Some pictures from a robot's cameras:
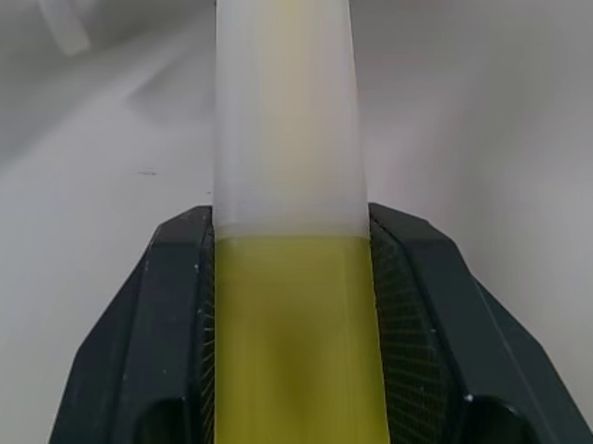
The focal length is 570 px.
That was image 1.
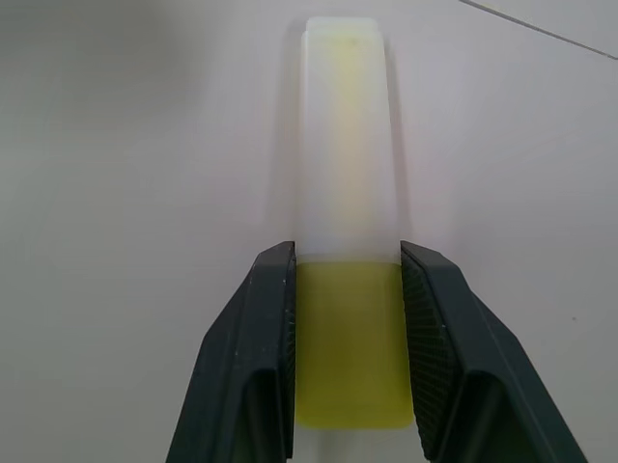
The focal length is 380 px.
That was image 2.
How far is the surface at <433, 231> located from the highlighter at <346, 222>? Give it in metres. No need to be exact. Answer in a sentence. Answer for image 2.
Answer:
The straight-line distance between the surface at <433, 231> and the highlighter at <346, 222> is 0.03 metres.
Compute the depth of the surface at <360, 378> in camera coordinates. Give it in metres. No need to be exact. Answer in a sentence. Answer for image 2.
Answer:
The distance between the lens and the surface at <360, 378> is 0.08 metres.
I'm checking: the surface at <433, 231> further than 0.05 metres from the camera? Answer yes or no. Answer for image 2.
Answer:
yes
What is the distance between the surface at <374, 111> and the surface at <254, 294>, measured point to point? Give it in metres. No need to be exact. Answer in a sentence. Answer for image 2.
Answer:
Taking depth into account, the surface at <374, 111> and the surface at <254, 294> are 0.06 metres apart.
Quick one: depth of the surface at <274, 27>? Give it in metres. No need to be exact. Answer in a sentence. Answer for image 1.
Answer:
The camera sees the surface at <274, 27> at a depth of 0.10 metres.
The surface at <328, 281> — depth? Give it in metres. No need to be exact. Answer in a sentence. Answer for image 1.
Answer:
The surface at <328, 281> is at a depth of 0.08 metres.
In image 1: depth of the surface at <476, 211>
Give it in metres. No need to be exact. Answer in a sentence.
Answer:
The distance between the lens and the surface at <476, 211> is 0.16 metres.
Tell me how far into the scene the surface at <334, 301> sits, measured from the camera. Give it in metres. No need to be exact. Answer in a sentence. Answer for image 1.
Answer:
The camera sees the surface at <334, 301> at a depth of 0.08 metres.
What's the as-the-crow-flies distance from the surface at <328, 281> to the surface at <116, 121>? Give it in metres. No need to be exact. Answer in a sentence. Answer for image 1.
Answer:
The surface at <328, 281> and the surface at <116, 121> sit about 0.12 metres from each other.
